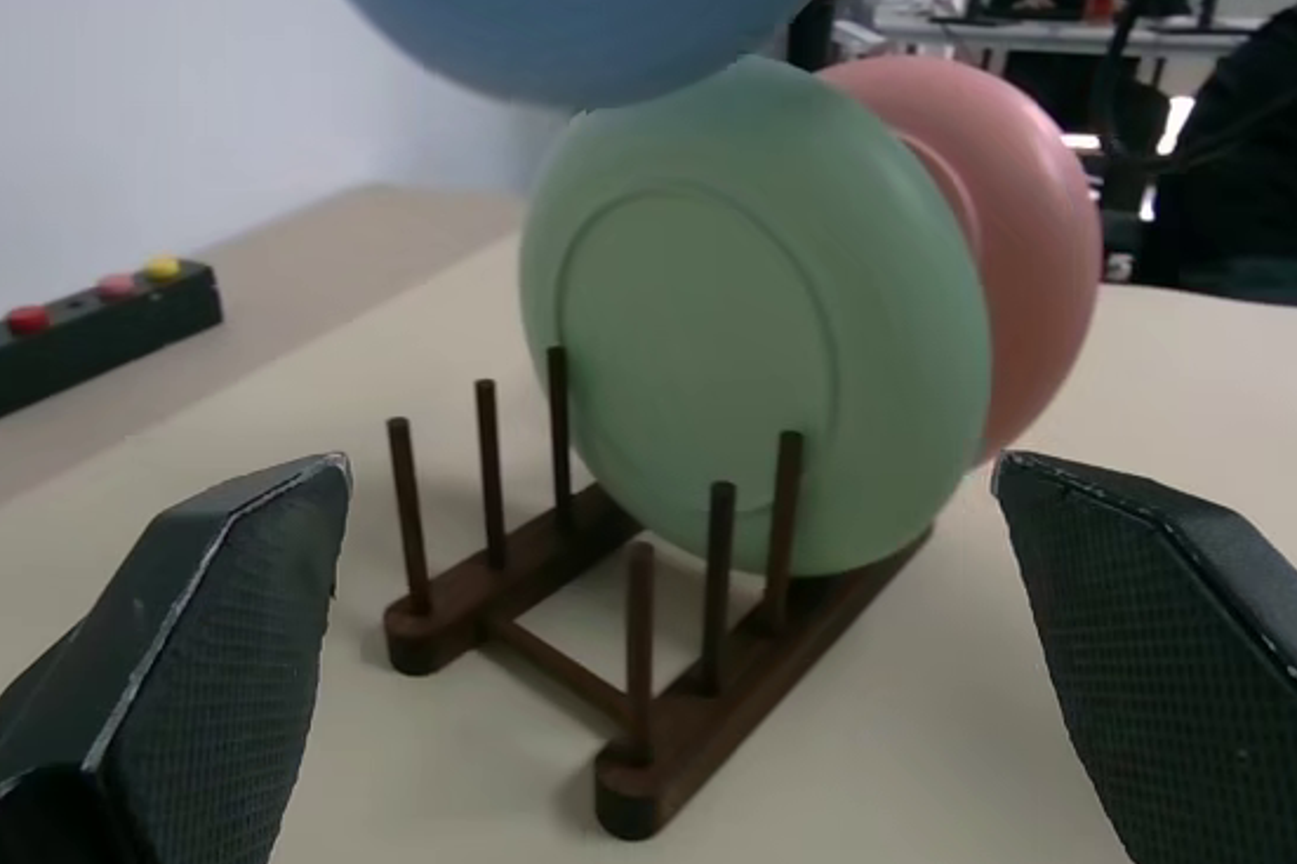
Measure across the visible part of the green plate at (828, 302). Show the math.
Actual span ≈ 14.2 cm
Edges: (573, 392), (968, 254)
Apparent span = √((968 - 573)² + (392 - 254)²) = 418 px
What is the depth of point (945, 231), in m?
0.26
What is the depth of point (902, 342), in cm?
25.7
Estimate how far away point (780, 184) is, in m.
0.25
